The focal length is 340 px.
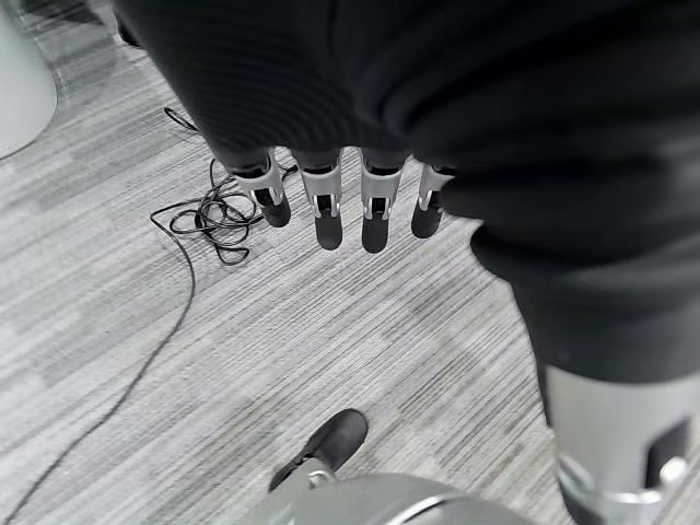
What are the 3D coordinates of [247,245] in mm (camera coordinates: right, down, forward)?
(-215, -74, 667)

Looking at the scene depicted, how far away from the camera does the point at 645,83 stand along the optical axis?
37 millimetres

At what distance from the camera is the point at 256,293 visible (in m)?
0.632

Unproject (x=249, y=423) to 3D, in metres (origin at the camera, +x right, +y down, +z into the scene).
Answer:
(-0.178, 0.233, 0.568)

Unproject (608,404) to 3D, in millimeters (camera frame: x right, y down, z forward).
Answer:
(45, 22, 62)

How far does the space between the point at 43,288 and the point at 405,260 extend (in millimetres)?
675

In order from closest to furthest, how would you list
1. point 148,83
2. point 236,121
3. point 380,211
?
point 236,121 < point 380,211 < point 148,83

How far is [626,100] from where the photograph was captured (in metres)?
0.039

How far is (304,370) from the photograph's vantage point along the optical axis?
1.971 feet

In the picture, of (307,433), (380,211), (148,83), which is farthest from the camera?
(148,83)

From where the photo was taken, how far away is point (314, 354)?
609 millimetres

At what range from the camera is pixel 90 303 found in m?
0.620

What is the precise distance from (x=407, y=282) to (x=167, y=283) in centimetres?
45.3

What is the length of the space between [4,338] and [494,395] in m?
0.870

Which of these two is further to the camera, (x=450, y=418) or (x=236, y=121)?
(x=450, y=418)

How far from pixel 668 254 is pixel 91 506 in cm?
73.5

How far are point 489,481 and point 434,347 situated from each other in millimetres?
231

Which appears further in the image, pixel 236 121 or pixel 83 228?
pixel 83 228

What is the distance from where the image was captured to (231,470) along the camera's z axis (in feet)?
1.784

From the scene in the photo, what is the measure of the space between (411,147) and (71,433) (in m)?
0.740

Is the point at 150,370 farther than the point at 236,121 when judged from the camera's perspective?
Yes

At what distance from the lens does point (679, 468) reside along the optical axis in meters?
0.085

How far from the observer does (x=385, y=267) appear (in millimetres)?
665
